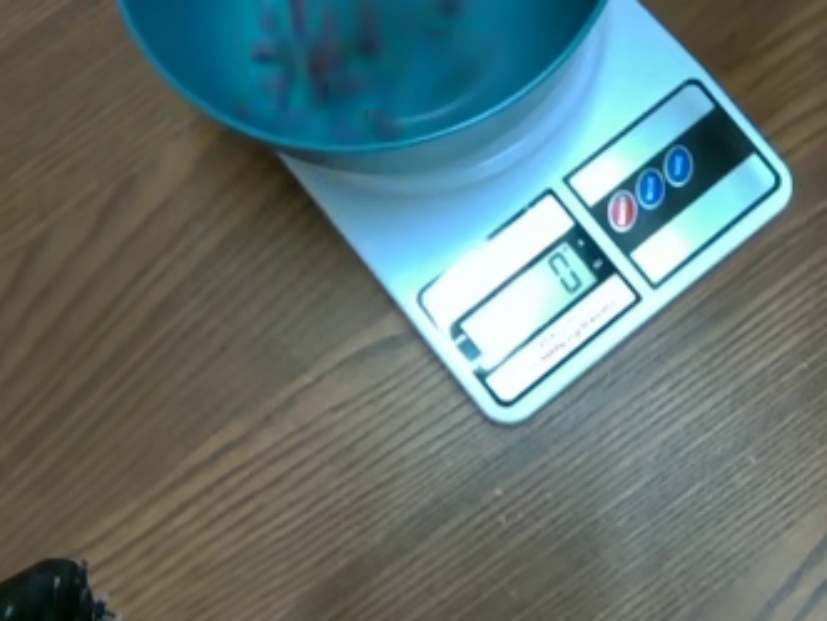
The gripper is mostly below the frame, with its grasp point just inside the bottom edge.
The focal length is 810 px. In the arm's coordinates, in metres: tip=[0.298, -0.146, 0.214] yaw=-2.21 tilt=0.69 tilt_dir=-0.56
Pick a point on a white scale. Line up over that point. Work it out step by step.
White scale: pixel (534, 243)
Going straight down, the gripper lands at: (524, 539)
Offset right in the image ≈ 0.004 m
Offset up in the image ≈ 0.110 m
Image right, in the arm's axes = (cos(yaw), sin(yaw)) = (cos(-2.21), sin(-2.21)) = (-0.597, -0.803)
Image up, in the arm's axes = (-sin(yaw), cos(yaw)) = (0.803, -0.597)
Move = offset right × image right + offset up × image up = 0.004 × (-0.597, -0.803) + 0.110 × (0.803, -0.597) = (0.086, -0.069) m
New position = tip + move = (0.298, -0.146) + (0.086, -0.069) = (0.384, -0.215) m
Distance to move = √(0.086² + (-0.069)²) = 0.110 m
Lined up already (within 0.02 m)? 0.110 ≥ 0.02, so no
